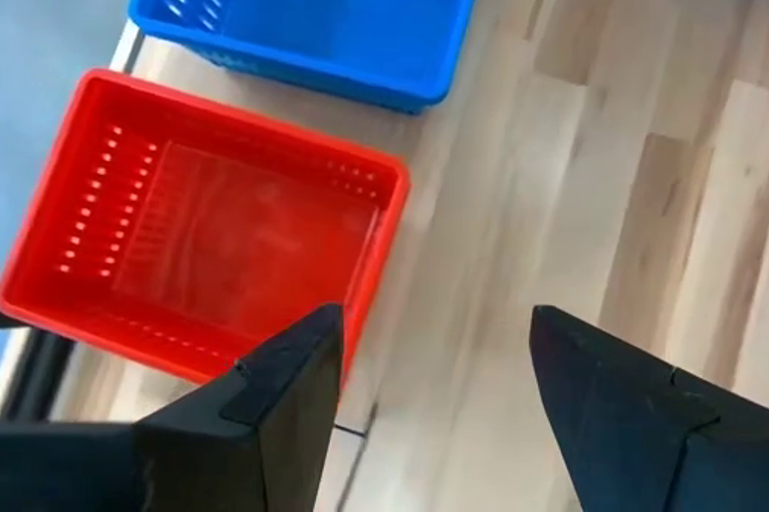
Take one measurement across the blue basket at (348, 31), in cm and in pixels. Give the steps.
Actual span ~ 14.9 cm
Opposite edges: (164, 38), (462, 38)
Span in the image = 462 - 164 = 298 px
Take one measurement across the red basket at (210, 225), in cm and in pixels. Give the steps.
Actual span ~ 11.8 cm
Opposite edges: (160, 368), (246, 112)
Span in the image = sqrt((246 - 160)**2 + (368 - 112)**2) = 270 px
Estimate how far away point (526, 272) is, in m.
0.311
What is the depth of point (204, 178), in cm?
29.1
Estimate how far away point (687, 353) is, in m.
0.301
